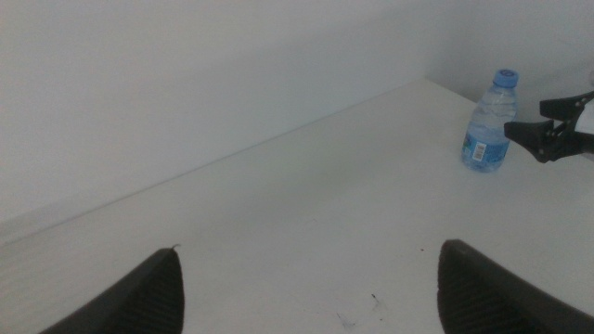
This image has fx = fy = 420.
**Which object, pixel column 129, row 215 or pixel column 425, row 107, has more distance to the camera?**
pixel column 425, row 107

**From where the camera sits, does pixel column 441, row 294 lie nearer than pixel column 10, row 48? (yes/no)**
yes

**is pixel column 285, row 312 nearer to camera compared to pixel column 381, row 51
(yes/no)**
yes

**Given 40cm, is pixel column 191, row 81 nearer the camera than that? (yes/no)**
no

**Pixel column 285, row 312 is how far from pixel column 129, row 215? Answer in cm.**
29.8

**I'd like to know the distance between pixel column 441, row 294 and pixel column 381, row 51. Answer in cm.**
76.1

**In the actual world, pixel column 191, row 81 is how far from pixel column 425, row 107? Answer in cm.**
46.3

